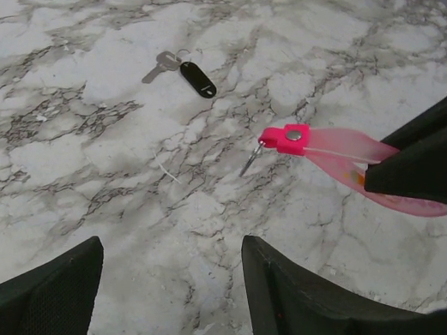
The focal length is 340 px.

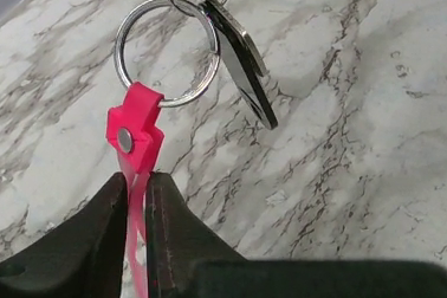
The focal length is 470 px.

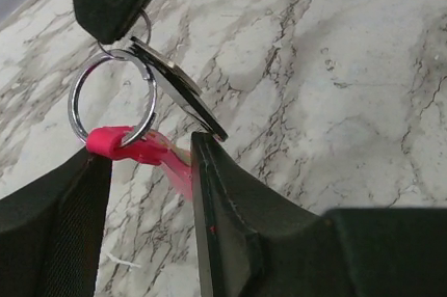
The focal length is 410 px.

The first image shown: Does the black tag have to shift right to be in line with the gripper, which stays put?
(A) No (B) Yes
A

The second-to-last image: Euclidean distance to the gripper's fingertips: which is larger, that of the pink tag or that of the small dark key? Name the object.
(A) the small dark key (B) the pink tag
A

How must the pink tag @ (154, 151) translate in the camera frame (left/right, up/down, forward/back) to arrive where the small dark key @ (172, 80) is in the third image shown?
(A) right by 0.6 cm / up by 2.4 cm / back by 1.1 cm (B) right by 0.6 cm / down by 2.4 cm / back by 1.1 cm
A

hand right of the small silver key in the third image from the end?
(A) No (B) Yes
B

